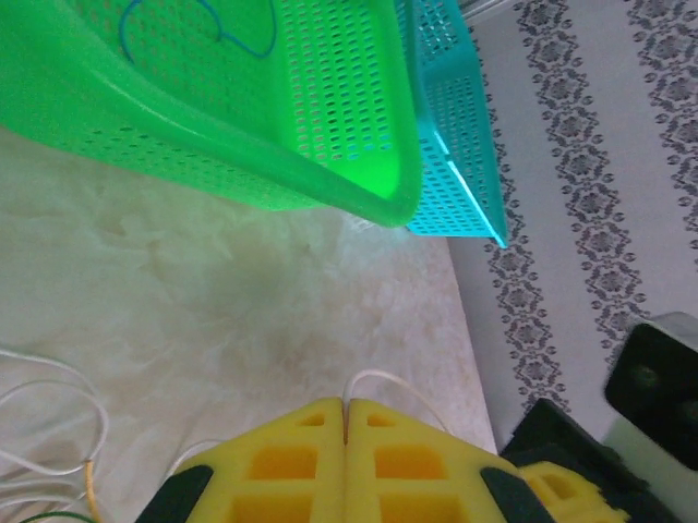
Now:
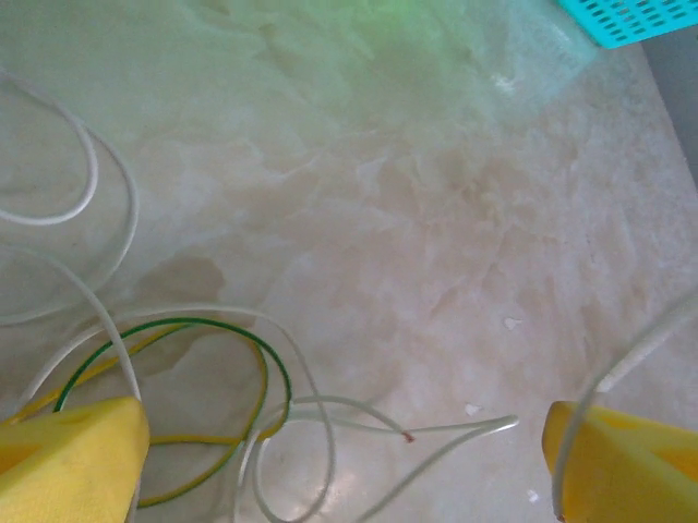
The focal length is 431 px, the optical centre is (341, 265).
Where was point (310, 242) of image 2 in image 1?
[155, 418]
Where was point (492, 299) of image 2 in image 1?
hidden
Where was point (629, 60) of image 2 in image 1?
[432, 239]
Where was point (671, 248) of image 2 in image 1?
[443, 390]
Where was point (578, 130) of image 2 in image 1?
[384, 300]
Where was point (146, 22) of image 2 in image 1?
[58, 248]
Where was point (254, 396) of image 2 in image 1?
out of view
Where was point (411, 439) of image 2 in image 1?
out of view
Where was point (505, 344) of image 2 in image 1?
hidden
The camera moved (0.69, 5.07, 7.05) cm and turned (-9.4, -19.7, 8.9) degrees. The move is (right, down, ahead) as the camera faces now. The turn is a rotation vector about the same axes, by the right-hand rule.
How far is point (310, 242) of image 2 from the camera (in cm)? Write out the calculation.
Match in image 1: (155, 418)
Lens distortion: small
Without the rotation = (155, 418) rotated by (9.4, 19.7, -8.9) degrees = (335, 347)
Shift in y = 347 − 242 = 105 px
Pixels from centre = 347 − 265 = 82 px
Depth = (focal length × move down − pixels from centre × move ahead) ÷ shift = (431 × 5.07 − 82 × 7.05) ÷ 105 = (2185.17 − 578.1) ÷ 105 = 1607.07 ÷ 105 = 15.3 cm
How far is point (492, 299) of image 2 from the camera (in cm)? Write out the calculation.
Match in image 1: hidden, so can't triangulate
Depth ≈ 20.5 cm
